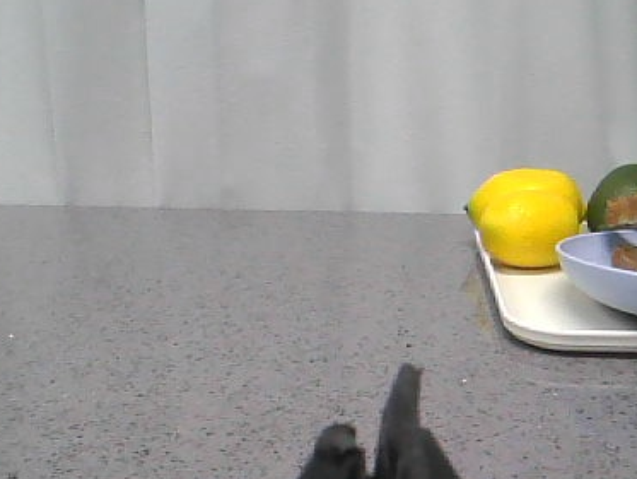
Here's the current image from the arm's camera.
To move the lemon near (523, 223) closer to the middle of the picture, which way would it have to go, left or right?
left
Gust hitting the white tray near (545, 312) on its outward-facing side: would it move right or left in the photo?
left
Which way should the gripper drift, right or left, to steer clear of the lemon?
left
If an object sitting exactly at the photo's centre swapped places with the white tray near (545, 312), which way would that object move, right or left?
right
